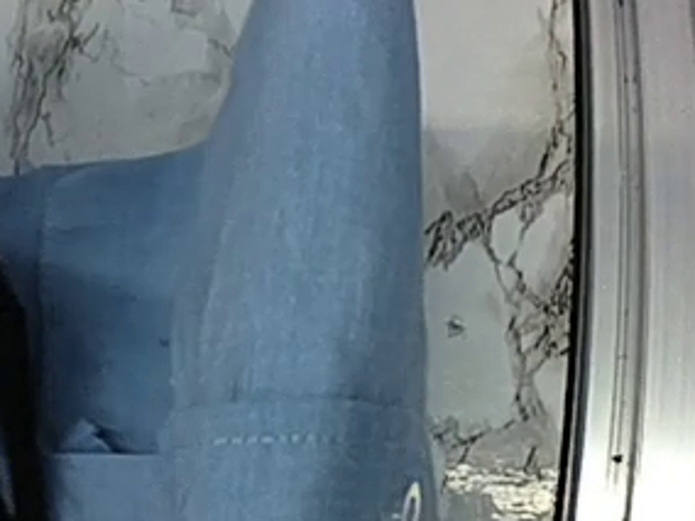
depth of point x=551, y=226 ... 10.3 inches
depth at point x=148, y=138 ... 11.5 inches
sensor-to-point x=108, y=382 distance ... 9.9 inches
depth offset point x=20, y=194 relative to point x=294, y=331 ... 6.9 inches
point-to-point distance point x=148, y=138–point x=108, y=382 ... 3.7 inches
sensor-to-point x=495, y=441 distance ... 9.6 inches
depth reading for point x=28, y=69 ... 12.3 inches
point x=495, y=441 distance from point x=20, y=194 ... 7.2 inches
